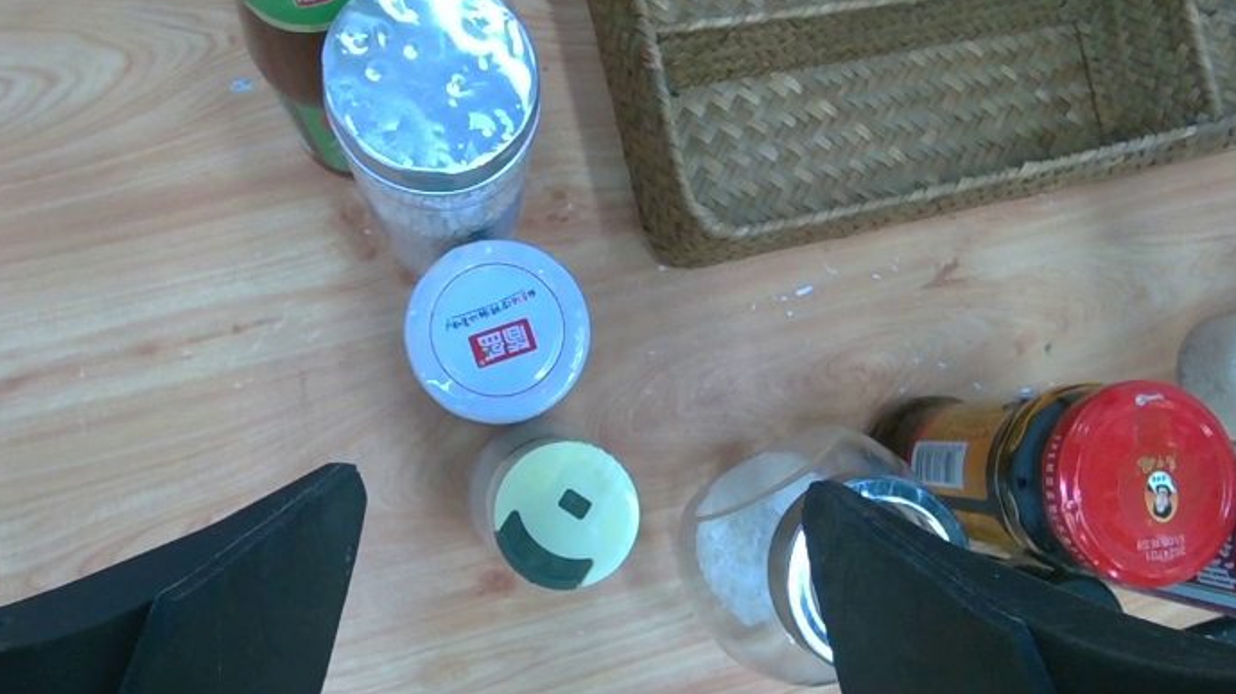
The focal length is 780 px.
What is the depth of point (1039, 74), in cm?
39.3
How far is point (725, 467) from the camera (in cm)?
36.2
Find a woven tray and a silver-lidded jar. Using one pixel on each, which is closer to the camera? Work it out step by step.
Woven tray: pixel (861, 88), depth ≈ 37.9 cm
Silver-lidded jar: pixel (427, 58), depth ≈ 20.0 cm
Compare the depths: 20.0 < 37.9
Answer: silver-lidded jar
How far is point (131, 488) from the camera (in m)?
0.325
